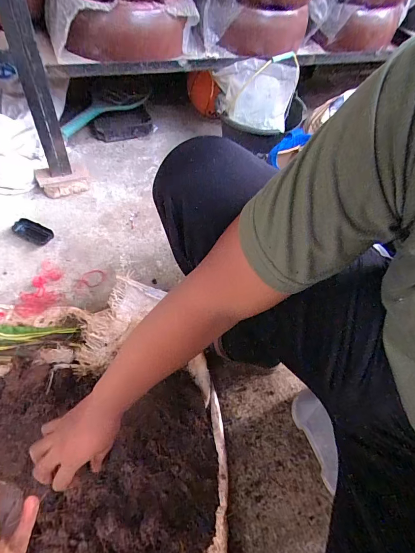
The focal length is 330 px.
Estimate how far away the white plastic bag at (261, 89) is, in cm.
92.9
